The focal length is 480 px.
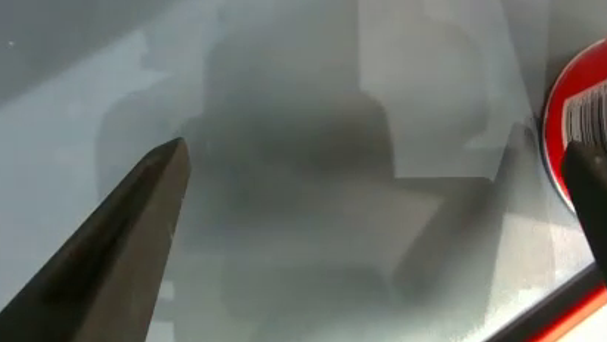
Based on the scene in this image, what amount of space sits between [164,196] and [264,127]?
0.147 feet

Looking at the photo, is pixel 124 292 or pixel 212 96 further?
pixel 212 96

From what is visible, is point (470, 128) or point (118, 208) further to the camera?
point (470, 128)

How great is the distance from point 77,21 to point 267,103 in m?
0.065

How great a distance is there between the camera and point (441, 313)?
140mm

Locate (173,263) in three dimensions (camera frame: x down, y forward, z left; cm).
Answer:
(2.7, 14.6, 3.8)

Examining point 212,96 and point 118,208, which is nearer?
point 118,208

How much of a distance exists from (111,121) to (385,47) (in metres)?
0.088

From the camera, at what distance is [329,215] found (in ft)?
0.479

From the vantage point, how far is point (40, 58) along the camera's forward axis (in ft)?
0.514

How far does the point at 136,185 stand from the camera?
0.109 m

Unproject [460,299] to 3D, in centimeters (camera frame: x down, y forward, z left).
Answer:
(3.9, 14.0, -4.7)

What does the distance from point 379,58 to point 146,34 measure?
0.073 metres

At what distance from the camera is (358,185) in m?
0.147

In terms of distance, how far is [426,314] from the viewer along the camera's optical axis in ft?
0.460

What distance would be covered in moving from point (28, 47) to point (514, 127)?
153mm

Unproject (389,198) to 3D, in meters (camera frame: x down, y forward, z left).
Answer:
(0.008, 0.146, -0.026)

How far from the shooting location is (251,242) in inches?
5.74

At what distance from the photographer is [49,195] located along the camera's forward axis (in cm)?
15.1

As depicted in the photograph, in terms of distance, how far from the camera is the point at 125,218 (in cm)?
10.0
